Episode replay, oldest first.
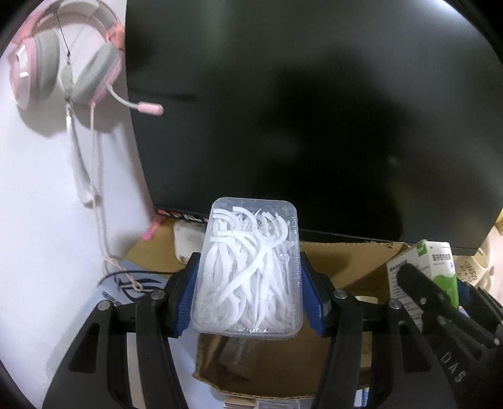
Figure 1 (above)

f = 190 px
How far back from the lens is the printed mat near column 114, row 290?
0.237 m
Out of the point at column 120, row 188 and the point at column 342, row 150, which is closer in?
The point at column 342, row 150
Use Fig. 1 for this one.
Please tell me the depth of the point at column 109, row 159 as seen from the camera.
0.276 m
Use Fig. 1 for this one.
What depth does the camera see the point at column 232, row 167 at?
0.199 m
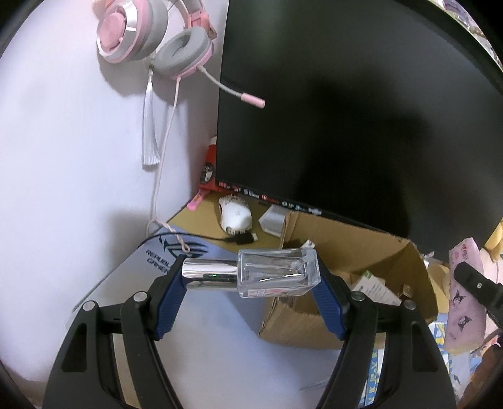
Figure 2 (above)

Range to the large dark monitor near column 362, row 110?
0.185 m
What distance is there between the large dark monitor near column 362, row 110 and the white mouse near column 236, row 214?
0.279 m
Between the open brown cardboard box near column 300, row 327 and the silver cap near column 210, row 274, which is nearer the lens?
The silver cap
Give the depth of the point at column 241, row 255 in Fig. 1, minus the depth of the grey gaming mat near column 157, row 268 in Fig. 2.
-0.172 m
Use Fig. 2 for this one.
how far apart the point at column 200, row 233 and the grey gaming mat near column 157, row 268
0.109 m
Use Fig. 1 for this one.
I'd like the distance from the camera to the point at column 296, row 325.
0.079 m
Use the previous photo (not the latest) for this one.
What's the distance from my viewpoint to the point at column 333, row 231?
0.217 m
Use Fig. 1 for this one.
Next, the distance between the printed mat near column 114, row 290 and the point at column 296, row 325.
0.296 m
